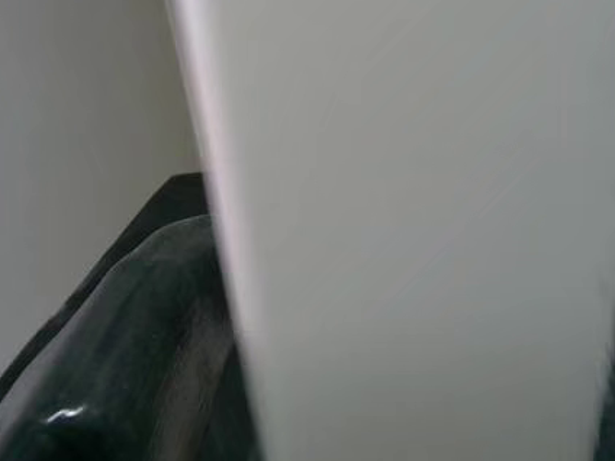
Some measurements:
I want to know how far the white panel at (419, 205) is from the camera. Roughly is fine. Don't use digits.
six centimetres
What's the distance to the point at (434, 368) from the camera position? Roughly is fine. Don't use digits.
seven centimetres
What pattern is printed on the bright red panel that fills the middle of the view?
The panel is plain pale grey-white, not red.
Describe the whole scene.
A large, plain, pale grey-white surface with a blurry left edge fills most of the view. Behind it at the lower left is a dark, glossy, rounded shape with a small bright highlight, and a plain greyish background shows at the upper left.
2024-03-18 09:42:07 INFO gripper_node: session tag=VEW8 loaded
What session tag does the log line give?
The tag is VEW8.
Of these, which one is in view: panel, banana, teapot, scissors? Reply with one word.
Panel
